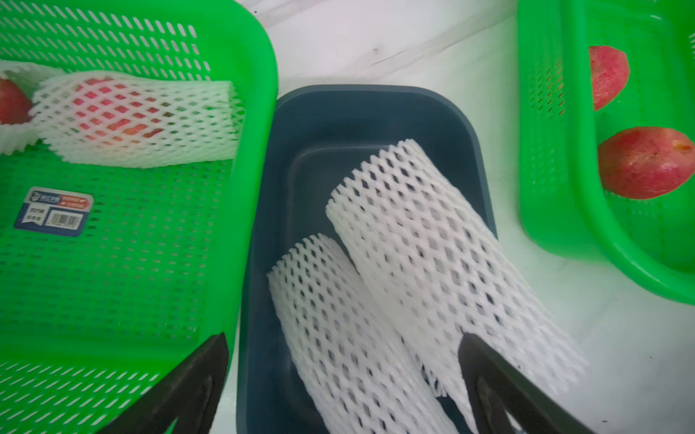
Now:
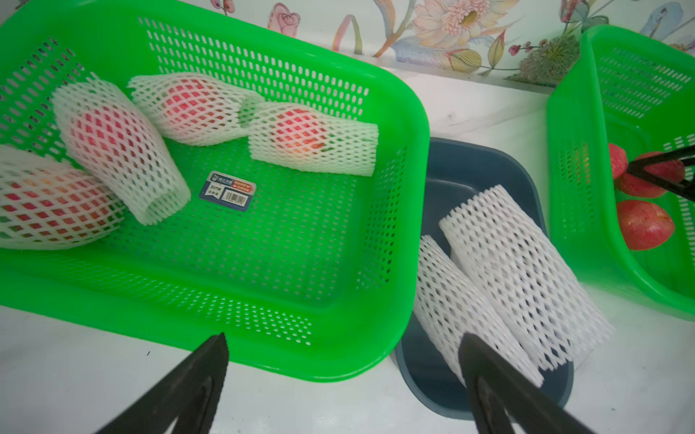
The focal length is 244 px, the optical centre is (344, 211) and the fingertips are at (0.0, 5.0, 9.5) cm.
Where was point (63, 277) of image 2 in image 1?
out of view
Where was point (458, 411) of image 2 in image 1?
out of view
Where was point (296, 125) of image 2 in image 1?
[89, 104]
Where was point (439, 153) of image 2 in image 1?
[334, 107]
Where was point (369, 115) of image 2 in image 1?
[218, 69]
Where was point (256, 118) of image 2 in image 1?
[37, 104]
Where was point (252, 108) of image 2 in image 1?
[33, 90]
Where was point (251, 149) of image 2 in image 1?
[55, 150]
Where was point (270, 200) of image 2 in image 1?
[116, 215]
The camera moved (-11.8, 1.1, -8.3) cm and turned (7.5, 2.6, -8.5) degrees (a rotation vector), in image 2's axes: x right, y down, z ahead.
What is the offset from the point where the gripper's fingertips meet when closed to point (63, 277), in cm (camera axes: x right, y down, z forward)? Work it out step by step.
In image 1: out of view, so can't triangulate
Depth by eye ≈ 16.7 cm
Right of the camera ≈ -19.4 cm
Down from the camera ≈ 4.3 cm
From the fingertips = (right, down, depth) - fingertips = (-19.4, 4.3, 16.7) - (0.0, 5.0, 9.5) = (-19.4, -0.7, 7.2) cm
If I closed now, would that point be between the fingertips? no
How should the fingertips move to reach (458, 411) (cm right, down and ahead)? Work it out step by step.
In image 1: out of view, so can't triangulate
Depth by eye ≈ 18.5 cm
Right of the camera ≈ 8.7 cm
Down from the camera ≈ 14.3 cm
From the fingertips = (right, down, depth) - fingertips = (8.7, 14.3, 18.5) - (0.0, 5.0, 9.5) = (8.7, 9.3, 9.0) cm
If I closed now, would that point be between the fingertips? no
